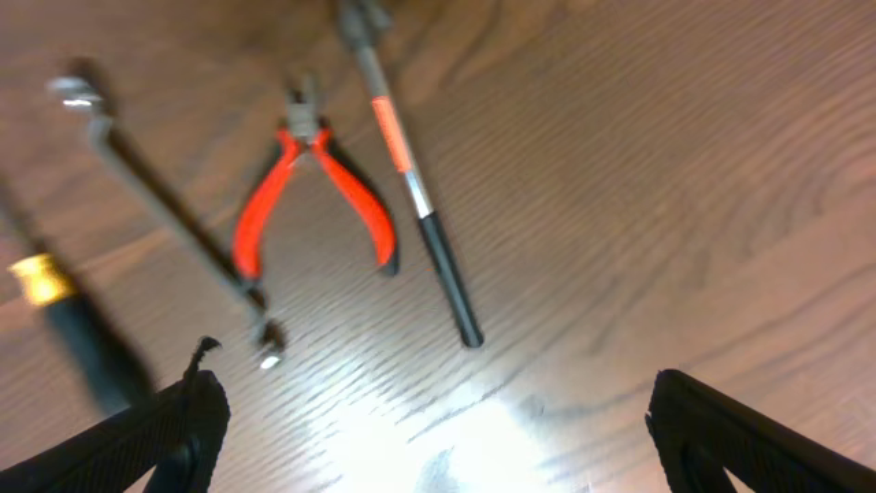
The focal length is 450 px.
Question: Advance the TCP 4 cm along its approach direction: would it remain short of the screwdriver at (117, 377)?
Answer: yep

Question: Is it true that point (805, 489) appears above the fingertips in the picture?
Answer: Nope.

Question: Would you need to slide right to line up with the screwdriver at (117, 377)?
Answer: nope

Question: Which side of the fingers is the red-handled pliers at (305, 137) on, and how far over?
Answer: Should be 6.3 cm left.

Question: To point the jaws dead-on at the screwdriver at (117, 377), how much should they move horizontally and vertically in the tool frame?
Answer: It's 15.7 cm left and 7.9 cm down.

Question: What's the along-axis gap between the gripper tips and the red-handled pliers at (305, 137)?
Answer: Approx. 14.5 cm.

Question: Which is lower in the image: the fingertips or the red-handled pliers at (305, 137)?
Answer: The fingertips are lower in the image.

